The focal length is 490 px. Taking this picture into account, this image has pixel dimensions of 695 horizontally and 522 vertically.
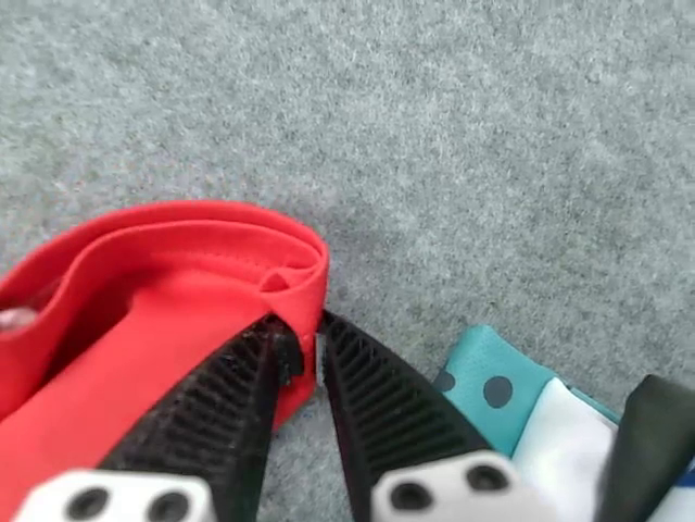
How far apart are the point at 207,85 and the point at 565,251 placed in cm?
12.7

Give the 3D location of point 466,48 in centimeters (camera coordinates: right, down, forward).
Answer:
(4.1, -6.7, 16.1)

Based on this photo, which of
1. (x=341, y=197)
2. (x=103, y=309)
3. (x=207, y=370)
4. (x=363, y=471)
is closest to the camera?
(x=363, y=471)

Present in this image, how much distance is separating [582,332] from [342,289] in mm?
84

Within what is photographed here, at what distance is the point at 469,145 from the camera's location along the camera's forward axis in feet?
0.53

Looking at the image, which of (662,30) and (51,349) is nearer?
(51,349)

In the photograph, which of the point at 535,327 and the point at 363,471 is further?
the point at 535,327

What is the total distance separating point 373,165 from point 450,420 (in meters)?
0.09

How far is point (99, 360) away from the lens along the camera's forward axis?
12.8 cm

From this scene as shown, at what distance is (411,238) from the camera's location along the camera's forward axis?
0.16 metres

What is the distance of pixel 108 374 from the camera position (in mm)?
127

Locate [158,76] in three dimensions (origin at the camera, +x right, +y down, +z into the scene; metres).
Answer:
(-0.053, -0.052, 0.144)

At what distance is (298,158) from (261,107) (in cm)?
1.9

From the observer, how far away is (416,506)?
0.07 meters

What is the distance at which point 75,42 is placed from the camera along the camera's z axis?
0.14 metres

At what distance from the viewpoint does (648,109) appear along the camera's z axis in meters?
0.17

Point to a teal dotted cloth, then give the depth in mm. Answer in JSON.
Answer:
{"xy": [490, 386], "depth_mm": 148}

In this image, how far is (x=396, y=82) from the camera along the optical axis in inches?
6.18
